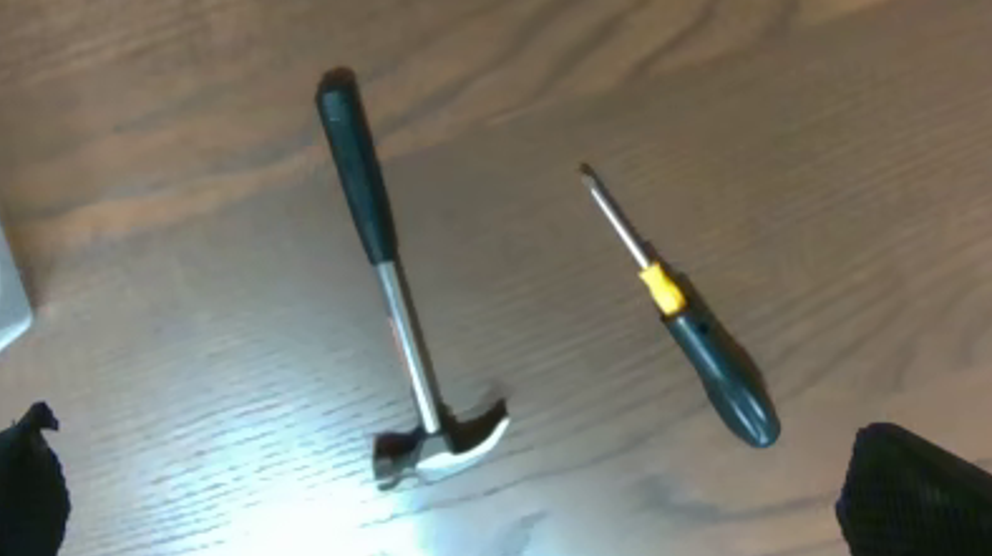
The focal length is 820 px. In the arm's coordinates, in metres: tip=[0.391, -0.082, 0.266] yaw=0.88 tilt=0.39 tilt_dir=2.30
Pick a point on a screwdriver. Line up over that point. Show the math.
Screwdriver: at (736, 393)
Going straight down, the gripper lands at: (411, 246)
Error right in the picture ≈ 0.146 m
Error up in the picture ≈ -0.066 m
Picture right, in the arm's axes = (cos(yaw), sin(yaw)) = (cos(0.88), sin(0.88)) = (0.637, 0.771)
Picture up, in the arm's axes = (-sin(yaw), cos(yaw)) = (-0.771, 0.637)
Move = error right · picture right + error up · picture up = 0.146 · (0.637, 0.771) + (-0.066) · (-0.771, 0.637) = (0.144, 0.071) m
Goal = tip + move = (0.391, -0.082) + (0.144, 0.071) = (0.535, -0.011) m
Length of the move = √(0.144² + 0.071²) = 0.161 m
Lined up to begin with (within 0.02 m)? 0.161 ≥ 0.02, so no
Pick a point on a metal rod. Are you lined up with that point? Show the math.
Metal rod: at (394, 285)
Going straight down, the gripper lands at: (411, 246)
Error right in the picture ≈ -0.007 m
Error up in the picture ≈ -0.018 m
Picture right, in the arm's axes = (cos(yaw), sin(yaw)) = (cos(0.88), sin(0.88)) = (0.637, 0.771)
Picture up, in the arm's axes = (-sin(yaw), cos(yaw)) = (-0.771, 0.637)
Move = error right · picture right + error up · picture up = -0.007 · (0.637, 0.771) + (-0.018) · (-0.771, 0.637) = (0.009, -0.017) m
Goal = tip + move = (0.391, -0.082) + (0.009, -0.017) = (0.400, -0.099) m
Length of the move = √(0.009² + (-0.017)²) = 0.019 m
Lined up (within 0.02 m)? 0.019 < 0.02, so yes
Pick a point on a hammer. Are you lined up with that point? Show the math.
Hammer: at (429, 451)
Going straight down, the gripper lands at: (411, 246)
Error right in the picture ≈ 0.009 m
Error up in the picture ≈ -0.094 m
Picture right, in the arm's axes = (cos(yaw), sin(yaw)) = (cos(0.88), sin(0.88)) = (0.637, 0.771)
Picture up, in the arm's axes = (-sin(yaw), cos(yaw)) = (-0.771, 0.637)
Move = error right · picture right + error up · picture up = 0.009 · (0.637, 0.771) + (-0.094) · (-0.771, 0.637) = (0.078, -0.053) m
Goal = tip + move = (0.391, -0.082) + (0.078, -0.053) = (0.469, -0.135) m
Length of the move = √(0.078² + (-0.053)²) = 0.094 m
Lined up (within 0.02 m)? 0.094 ≥ 0.02, so no
